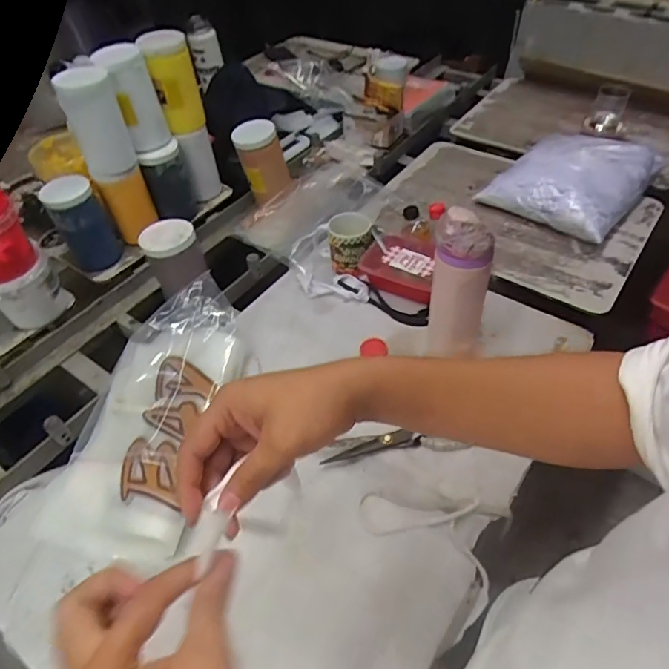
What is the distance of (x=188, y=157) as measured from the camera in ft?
3.521

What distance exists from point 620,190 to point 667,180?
22.0cm

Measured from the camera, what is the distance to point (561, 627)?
0.344m

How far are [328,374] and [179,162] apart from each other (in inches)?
33.68

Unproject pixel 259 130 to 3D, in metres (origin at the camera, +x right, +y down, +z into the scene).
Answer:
(-0.159, -0.429, 1.048)

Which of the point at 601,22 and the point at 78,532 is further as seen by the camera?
the point at 601,22

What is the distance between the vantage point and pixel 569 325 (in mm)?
867

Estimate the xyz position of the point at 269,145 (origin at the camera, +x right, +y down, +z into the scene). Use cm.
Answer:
(-13.7, -40.0, 105.3)

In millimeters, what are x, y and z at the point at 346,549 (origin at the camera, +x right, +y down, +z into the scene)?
(16, 275, 636)

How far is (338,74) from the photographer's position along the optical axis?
144.7 cm

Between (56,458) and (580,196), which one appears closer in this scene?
(56,458)

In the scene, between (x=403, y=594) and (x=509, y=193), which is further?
(x=509, y=193)

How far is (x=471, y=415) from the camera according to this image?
0.367m

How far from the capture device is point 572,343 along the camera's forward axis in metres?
0.845

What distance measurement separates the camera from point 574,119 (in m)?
1.271

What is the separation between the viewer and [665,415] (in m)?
0.333

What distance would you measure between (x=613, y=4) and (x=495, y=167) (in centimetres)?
79.8

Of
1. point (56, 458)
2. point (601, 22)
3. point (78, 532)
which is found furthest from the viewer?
point (601, 22)

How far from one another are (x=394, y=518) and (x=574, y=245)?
0.678 meters

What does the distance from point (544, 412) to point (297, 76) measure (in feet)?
4.489

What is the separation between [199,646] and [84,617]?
6.9cm

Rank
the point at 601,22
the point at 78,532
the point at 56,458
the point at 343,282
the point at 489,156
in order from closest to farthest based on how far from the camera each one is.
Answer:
1. the point at 78,532
2. the point at 56,458
3. the point at 343,282
4. the point at 489,156
5. the point at 601,22

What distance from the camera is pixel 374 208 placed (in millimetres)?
1103
